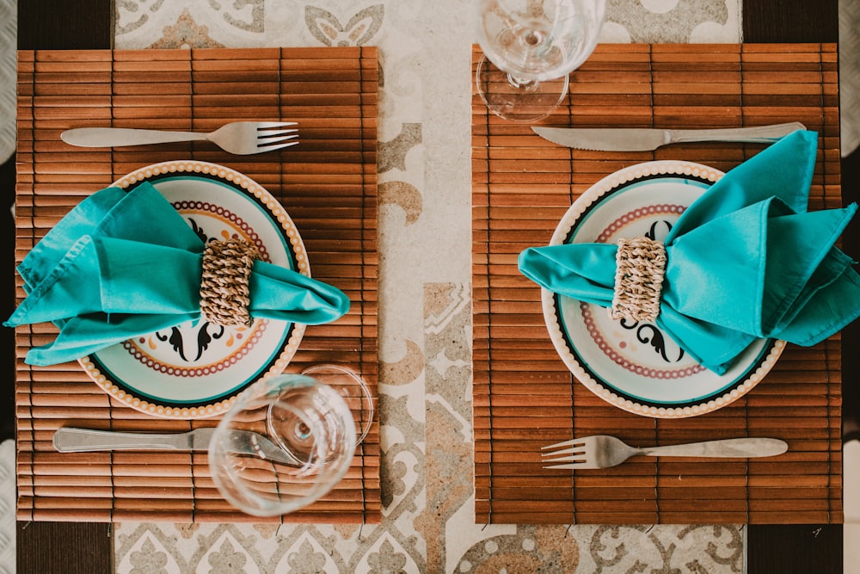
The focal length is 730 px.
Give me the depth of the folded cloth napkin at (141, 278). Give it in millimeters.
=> 571 mm
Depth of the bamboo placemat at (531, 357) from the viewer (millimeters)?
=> 651 mm
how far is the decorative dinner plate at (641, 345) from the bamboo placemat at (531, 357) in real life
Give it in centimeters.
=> 9.7 cm
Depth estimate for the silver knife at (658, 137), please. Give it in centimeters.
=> 64.3 cm
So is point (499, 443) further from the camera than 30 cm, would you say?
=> Yes
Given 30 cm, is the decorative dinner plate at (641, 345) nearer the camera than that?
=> No
